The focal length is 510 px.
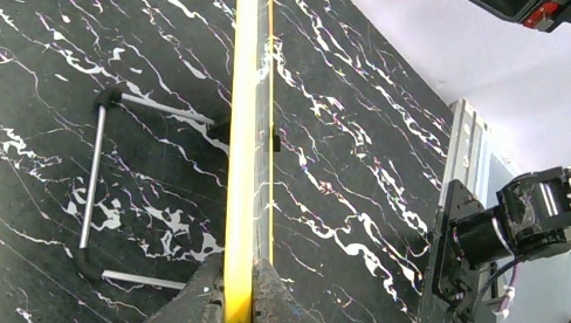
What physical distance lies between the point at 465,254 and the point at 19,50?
531mm

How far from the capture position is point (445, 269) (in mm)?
601

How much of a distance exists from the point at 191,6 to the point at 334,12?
25.5 cm

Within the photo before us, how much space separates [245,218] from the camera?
12.1 cm

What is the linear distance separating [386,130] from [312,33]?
0.503 feet

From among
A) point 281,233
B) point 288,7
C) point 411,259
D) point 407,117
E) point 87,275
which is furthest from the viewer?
point 407,117

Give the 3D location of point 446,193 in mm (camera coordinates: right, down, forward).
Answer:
(214, 44, 694)

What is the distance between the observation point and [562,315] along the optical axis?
765 millimetres

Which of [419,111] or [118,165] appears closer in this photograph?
[118,165]

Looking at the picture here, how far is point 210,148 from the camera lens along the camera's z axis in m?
0.448

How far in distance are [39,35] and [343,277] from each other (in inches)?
13.35

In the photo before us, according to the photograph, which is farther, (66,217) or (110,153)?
(110,153)

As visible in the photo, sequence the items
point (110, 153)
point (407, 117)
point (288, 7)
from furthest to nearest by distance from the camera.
point (407, 117) → point (288, 7) → point (110, 153)

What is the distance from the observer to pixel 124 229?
14.04 inches

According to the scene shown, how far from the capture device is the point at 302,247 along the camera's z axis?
0.469 meters

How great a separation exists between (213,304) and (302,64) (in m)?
0.523

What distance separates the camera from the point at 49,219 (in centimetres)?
32.3

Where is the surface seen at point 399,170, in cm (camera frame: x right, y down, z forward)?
(14.0, 1.2, 64.1)

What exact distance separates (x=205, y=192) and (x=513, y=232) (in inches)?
13.98

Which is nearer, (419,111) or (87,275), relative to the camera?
(87,275)

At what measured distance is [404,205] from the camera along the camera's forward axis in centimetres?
61.4

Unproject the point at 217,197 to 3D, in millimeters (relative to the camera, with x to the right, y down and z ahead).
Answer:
(-59, 31, 428)

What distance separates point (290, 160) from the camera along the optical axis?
1.684 ft
